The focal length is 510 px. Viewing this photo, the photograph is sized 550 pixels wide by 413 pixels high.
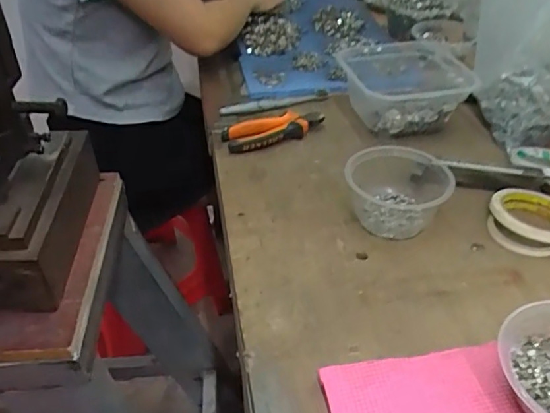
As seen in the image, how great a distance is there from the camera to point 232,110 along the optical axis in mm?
747

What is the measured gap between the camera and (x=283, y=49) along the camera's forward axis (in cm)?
93.2

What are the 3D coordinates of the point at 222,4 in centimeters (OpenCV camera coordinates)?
(-9.2, -35.7, 89.3)

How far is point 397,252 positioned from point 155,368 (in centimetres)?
71.2

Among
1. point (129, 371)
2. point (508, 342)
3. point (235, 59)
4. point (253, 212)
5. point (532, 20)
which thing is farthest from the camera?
point (129, 371)

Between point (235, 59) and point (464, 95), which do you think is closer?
point (464, 95)

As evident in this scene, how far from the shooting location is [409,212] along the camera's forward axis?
1.888 ft

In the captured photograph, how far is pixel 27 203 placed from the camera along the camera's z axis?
54.0cm

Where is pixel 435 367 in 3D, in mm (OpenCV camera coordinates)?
(133, 133, 421)

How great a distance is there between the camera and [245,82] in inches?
32.22

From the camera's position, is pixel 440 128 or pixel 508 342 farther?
pixel 440 128

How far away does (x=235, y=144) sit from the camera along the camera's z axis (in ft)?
2.228

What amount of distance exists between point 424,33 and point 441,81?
0.421 ft

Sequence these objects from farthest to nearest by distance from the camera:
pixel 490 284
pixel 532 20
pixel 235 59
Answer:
pixel 235 59
pixel 532 20
pixel 490 284

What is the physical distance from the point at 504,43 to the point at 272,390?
574mm

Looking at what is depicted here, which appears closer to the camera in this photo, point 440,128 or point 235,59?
point 440,128

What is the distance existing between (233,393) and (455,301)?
2.557ft

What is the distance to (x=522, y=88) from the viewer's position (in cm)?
72.3

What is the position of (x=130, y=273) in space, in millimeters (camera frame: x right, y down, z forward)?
(-214, 99, 750)

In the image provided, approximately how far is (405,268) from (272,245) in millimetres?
141

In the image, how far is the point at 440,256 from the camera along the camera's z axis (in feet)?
1.739

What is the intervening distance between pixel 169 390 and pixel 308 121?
2.372 feet

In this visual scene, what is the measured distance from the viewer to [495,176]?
60.7cm
